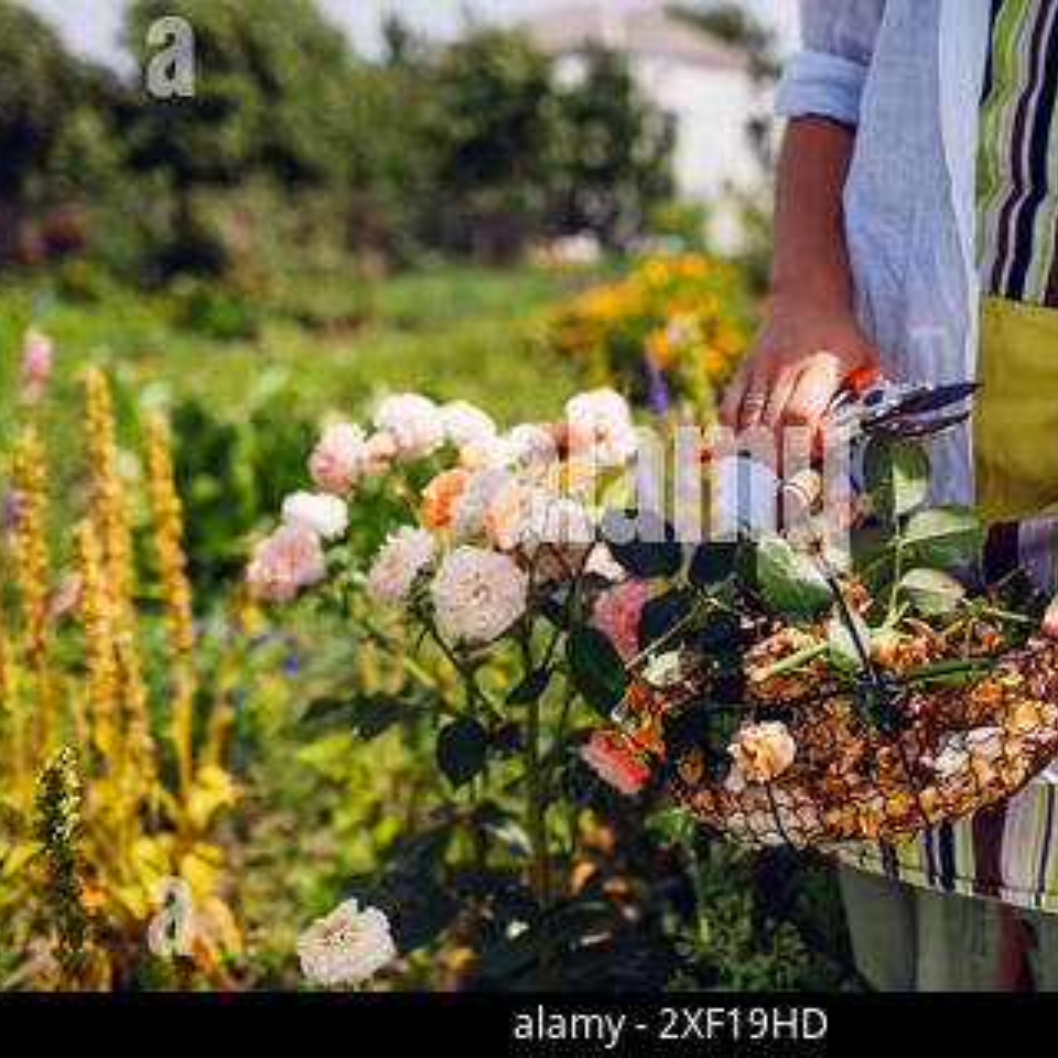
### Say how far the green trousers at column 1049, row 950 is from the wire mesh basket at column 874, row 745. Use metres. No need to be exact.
0.4 meters

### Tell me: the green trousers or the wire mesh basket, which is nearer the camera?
the wire mesh basket

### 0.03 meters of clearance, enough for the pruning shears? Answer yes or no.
no

